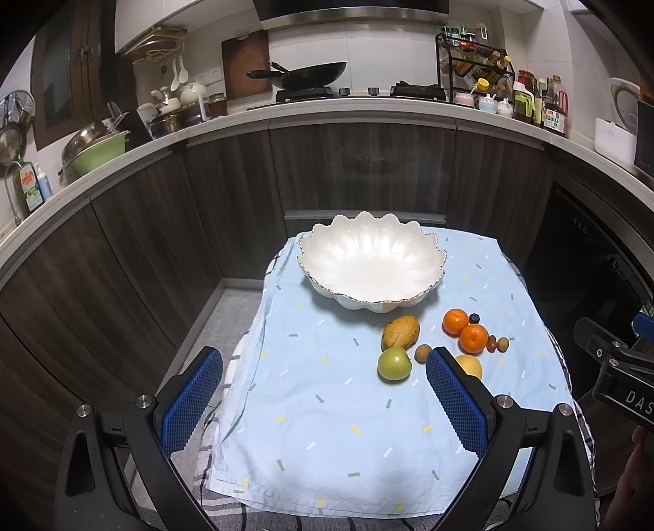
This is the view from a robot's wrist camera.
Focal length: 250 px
### How far should the jaws open to grab the green apple? No need to be exact.
roughly 5 cm

### Hey, which is nearer the camera, the white countertop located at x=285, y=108 or the empty white scalloped bowl?
the empty white scalloped bowl

### Range to the green apple? No need to be exact.
roughly 31 cm

### How far into the scene is the wok, counting from the camera? No need to be exact.
roughly 71 cm

